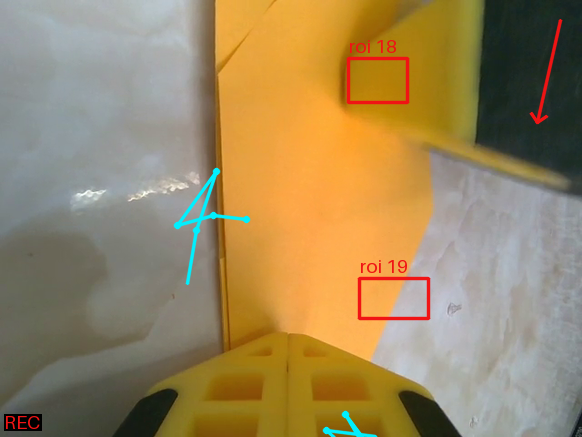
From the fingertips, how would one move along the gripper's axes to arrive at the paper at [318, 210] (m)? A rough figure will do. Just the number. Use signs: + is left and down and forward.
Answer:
[-0.01, -0.03, 0.02]
